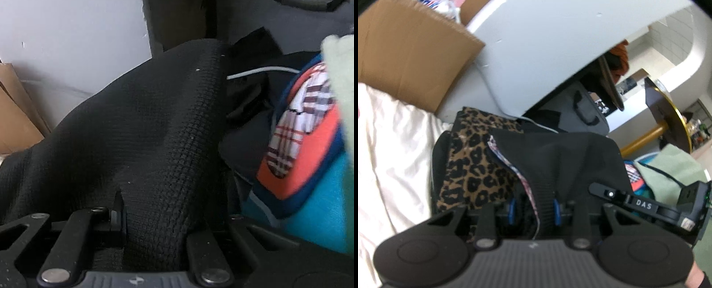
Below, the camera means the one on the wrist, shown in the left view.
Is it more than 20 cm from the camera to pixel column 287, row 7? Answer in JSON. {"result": true}
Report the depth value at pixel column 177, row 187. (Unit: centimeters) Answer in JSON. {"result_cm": 8.8}
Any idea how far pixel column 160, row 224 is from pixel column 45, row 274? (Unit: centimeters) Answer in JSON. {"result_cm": 4.1}
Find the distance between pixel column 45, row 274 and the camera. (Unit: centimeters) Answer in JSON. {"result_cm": 5.2}
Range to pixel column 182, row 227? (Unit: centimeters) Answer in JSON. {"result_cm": 8.1}
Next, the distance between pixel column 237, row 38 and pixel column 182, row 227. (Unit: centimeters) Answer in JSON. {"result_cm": 48.9}
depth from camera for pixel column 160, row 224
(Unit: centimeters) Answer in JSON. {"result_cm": 8.4}
